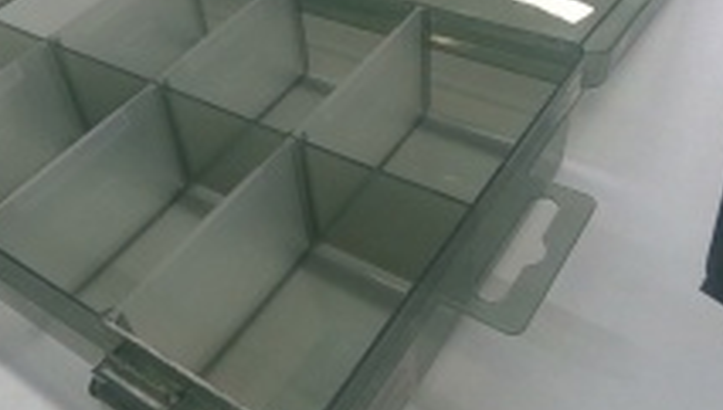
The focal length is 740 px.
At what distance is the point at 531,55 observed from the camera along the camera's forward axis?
7.77 inches

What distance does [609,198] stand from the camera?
0.217 meters

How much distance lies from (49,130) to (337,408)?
0.499 ft

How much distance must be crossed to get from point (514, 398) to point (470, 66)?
94 millimetres

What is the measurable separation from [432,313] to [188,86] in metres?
0.104

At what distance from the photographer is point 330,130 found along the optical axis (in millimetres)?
196

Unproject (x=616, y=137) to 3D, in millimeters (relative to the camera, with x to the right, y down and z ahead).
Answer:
(78, -21, 234)

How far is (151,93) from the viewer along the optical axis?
198mm

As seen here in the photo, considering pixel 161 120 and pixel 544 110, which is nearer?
pixel 544 110

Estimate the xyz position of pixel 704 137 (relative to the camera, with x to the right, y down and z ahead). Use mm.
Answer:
(103, -21, 231)

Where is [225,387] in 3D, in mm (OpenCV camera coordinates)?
(-34, 45, 182)

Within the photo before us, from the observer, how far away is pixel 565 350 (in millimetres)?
186

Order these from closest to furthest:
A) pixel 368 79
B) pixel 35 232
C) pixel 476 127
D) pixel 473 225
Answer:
1. pixel 473 225
2. pixel 35 232
3. pixel 368 79
4. pixel 476 127

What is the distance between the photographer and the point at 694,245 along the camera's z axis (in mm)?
204

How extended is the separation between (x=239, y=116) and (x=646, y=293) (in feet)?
0.370

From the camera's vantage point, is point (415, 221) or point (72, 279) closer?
point (415, 221)

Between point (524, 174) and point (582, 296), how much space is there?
0.041 meters

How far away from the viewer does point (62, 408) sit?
18.0cm

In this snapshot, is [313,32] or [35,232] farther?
[313,32]

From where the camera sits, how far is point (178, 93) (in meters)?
0.197

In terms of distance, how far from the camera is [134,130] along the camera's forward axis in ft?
0.650

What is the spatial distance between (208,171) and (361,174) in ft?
0.208

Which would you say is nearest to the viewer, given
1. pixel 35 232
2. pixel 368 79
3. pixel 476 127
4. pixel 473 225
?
pixel 473 225
